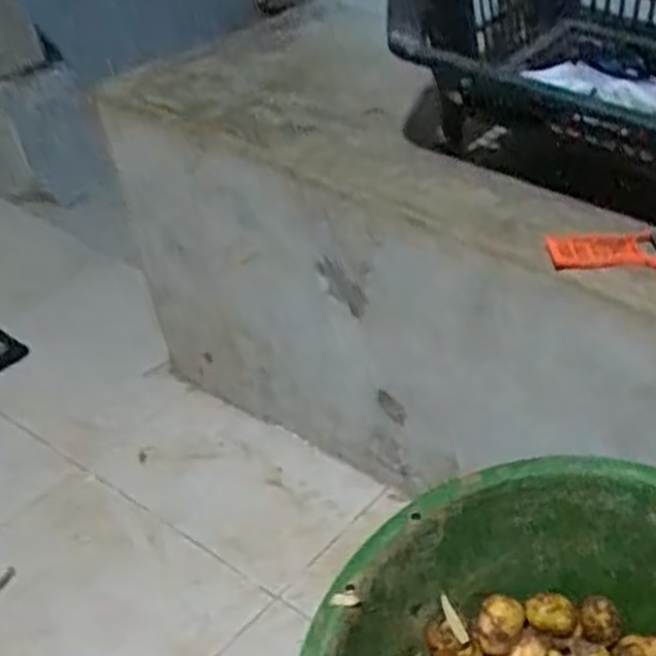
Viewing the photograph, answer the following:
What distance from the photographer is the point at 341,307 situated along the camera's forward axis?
1.09m

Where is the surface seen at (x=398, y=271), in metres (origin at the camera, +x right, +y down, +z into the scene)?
(0.086, -0.063, 0.973)

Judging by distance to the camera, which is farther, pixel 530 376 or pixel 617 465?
pixel 530 376

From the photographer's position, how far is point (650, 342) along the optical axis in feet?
2.39

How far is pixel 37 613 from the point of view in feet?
3.47

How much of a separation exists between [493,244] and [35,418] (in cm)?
88.4

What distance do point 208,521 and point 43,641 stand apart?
0.866ft

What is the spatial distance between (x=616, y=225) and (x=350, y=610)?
0.49m

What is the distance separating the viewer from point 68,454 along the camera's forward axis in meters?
1.32

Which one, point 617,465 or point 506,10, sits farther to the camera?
point 506,10

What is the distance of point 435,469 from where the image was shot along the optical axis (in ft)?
3.53

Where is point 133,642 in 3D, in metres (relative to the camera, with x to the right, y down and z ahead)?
(-0.251, 0.404, 1.020)

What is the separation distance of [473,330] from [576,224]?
164 mm

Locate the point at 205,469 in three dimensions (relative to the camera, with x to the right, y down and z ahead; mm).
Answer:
(-186, 220, 1252)

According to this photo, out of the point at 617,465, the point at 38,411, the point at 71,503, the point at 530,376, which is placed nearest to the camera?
the point at 617,465

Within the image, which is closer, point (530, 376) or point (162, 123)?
point (530, 376)

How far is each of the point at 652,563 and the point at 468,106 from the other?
1.916 feet

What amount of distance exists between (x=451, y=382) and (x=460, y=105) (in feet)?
1.07

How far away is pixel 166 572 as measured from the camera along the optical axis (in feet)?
3.61

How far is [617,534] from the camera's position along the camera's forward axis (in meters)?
0.81

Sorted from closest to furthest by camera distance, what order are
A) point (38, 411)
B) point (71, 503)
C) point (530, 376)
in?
point (530, 376) < point (71, 503) < point (38, 411)

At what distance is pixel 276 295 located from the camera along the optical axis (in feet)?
3.84

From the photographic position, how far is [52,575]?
1.11 m
